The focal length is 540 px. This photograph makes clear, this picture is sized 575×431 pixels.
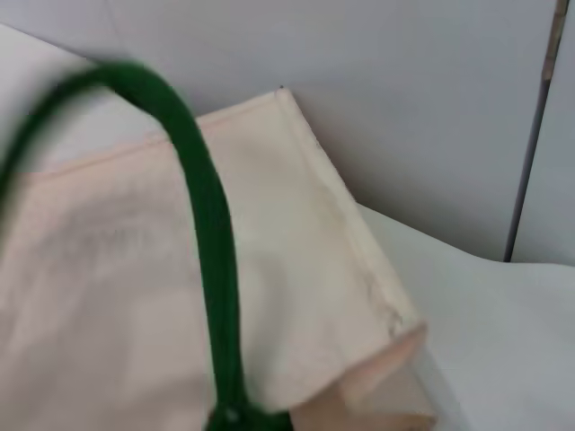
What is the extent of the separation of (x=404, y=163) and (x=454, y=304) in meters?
0.10

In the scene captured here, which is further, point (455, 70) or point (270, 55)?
point (270, 55)

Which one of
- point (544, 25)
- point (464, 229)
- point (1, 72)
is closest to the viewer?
point (544, 25)

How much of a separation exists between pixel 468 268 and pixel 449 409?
0.296 ft

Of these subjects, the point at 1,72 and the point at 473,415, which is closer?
the point at 473,415

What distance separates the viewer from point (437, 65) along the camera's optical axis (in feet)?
1.00

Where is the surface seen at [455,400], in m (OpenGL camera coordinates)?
(0.081, -0.092, -0.274)

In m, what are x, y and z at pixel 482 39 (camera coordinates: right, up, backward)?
(0.095, 0.090, -0.277)

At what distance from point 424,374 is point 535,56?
16.9 cm

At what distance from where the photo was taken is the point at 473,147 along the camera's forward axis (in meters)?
0.32

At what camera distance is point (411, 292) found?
32.2cm

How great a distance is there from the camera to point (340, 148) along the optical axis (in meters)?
0.41

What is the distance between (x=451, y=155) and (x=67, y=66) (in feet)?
1.41

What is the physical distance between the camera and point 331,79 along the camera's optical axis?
0.36 meters

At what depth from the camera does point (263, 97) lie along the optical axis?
1.370 ft

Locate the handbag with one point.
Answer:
(296, 295)

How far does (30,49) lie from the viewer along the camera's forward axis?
64.1cm

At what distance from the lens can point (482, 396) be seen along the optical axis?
0.896 ft
